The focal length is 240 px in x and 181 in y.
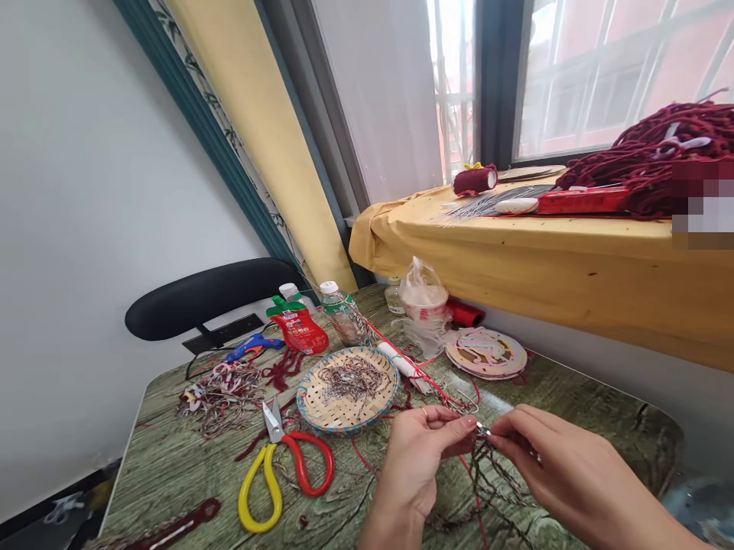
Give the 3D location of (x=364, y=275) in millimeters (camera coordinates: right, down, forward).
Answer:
(-7, 1, 805)

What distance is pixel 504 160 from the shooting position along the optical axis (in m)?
0.855

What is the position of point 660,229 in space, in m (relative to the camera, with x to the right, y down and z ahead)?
(0.302, -0.062, 0.248)

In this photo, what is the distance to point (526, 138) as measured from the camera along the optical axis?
85.7cm

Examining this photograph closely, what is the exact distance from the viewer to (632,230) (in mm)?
257

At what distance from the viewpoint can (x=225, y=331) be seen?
3.044 ft

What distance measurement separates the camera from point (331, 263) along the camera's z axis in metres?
0.699

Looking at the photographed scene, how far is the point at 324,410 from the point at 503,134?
114.0 cm

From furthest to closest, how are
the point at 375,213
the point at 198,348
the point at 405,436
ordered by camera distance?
the point at 198,348 > the point at 375,213 > the point at 405,436

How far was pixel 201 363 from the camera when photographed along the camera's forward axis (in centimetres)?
60.4

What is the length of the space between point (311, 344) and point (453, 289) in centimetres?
34.5

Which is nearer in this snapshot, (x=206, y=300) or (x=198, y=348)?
(x=206, y=300)

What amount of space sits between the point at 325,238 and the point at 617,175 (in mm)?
556

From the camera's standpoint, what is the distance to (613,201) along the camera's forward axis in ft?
0.957

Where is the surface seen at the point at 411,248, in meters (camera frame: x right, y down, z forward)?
(0.093, -0.073, 0.498)

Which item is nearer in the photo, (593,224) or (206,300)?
(593,224)

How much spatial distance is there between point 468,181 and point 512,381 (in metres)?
0.568

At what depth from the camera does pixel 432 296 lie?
45.5 cm

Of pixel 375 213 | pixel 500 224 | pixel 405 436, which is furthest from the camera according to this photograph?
pixel 375 213

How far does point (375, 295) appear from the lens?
75.0cm

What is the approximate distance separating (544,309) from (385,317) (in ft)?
1.193

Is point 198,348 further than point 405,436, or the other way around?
point 198,348

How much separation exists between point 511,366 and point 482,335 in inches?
3.47
